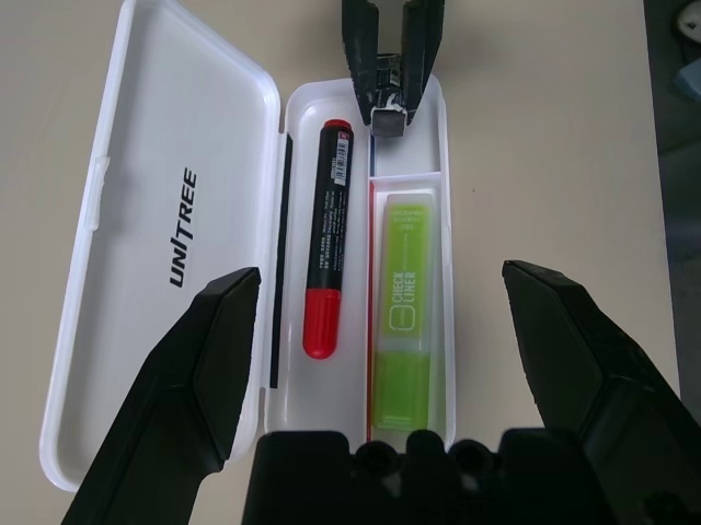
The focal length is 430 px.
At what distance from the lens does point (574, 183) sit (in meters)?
0.211

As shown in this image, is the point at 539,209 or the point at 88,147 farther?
the point at 88,147

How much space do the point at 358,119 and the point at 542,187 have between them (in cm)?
10.4

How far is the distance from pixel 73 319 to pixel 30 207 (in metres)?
0.182

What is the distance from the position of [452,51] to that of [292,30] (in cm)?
10.3

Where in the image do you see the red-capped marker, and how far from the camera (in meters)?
(328, 235), 0.215 meters

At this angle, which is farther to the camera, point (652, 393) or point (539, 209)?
point (539, 209)

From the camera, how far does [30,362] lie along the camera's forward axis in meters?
0.249

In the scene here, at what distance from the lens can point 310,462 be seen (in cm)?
6.2

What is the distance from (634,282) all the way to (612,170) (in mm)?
57

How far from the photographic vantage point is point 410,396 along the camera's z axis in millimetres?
190

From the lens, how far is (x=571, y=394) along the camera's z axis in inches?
3.33

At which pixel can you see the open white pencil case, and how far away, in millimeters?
(164,130), 186 millimeters

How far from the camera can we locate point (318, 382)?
206mm

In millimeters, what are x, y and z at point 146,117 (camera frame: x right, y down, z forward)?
(-85, -61, 179)

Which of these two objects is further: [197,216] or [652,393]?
[197,216]

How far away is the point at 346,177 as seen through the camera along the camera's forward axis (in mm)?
226

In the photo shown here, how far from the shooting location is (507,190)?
218 millimetres

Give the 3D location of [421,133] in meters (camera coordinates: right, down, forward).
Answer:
(0.039, -0.071, 0.233)
